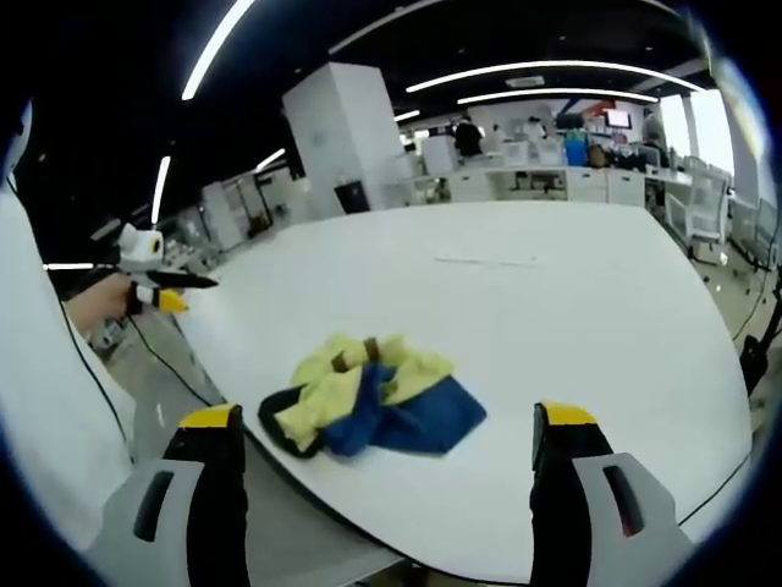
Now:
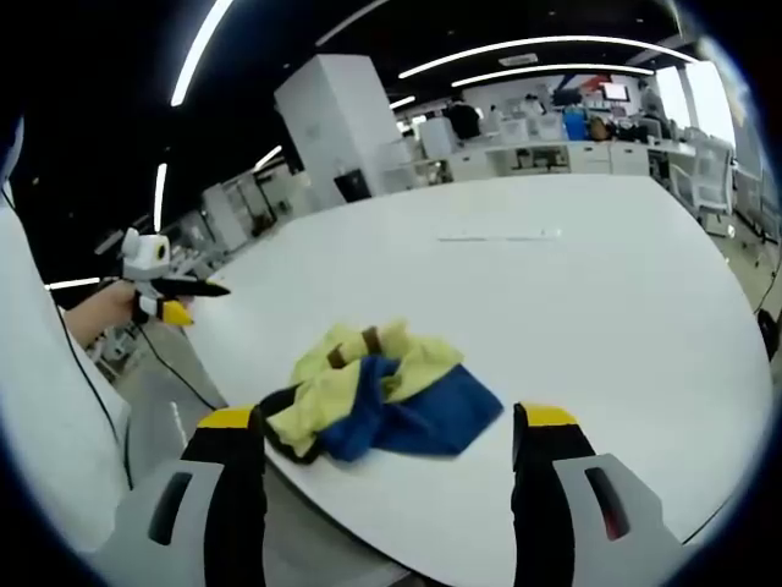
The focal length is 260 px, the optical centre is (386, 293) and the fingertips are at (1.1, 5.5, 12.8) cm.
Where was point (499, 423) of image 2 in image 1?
[481, 427]
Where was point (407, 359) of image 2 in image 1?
[403, 367]
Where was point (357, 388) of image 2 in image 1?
[358, 390]
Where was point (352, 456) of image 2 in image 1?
[351, 452]
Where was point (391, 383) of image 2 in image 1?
[388, 388]
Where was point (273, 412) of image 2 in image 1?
[278, 409]
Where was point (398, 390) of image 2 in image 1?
[394, 395]
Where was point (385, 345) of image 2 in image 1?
[383, 354]
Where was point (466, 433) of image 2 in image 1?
[454, 435]
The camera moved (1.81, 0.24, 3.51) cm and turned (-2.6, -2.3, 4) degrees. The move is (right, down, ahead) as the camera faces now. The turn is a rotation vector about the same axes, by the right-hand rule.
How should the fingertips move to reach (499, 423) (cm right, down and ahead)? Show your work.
Same point in image 1: (481, 427)
Lens distortion: large, but it has little effect on this depth
With the camera's turn undone = (481, 427) rotated by (2.6, 2.3, -4) degrees = (500, 407)
Shift in y = 407 - 423 = -16 px
Pixels from centre = 407 - 293 = 114 px
Depth = (focal length * move down - pixels from centre * move ahead) / shift = (260 * 0.24 - 114 * 3.51) / (-16) = (62.4 - 400.14) / (-16) = -337.74 / (-16) = 21.1 cm
Right of the camera ≈ 10.9 cm
Down from the camera ≈ 12.5 cm
From the fingertips = (right, down, depth) - fingertips = (10.9, 12.5, 21.1) - (1.1, 5.5, 12.8) = (9.8, 7.0, 8.3) cm
Between the fingers? no
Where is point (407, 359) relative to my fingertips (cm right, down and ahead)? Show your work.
Same point in image 1: (403, 367)
Lens distortion: small
With the camera's turn undone = (403, 367) rotated by (2.6, 2.3, -4) degrees = (418, 353)
Shift in x = 418 - 407 = 11 px
Pixels from centre = 418 - 386 = 32 px
Depth = (focal length * move right - pixels from centre * move ahead) / shift = (260 * 1.81 - 32 * 3.51) / 11 = (470.6 - 112.32) / 11 = 358.28 / 11 = 32.6 cm
Right of the camera ≈ 2.8 cm
Down from the camera ≈ 8.4 cm
From the fingertips = (right, down, depth) - fingertips = (2.8, 8.4, 32.6) - (1.1, 5.5, 12.8) = (1.7, 2.9, 19.8) cm
Between the fingers? no
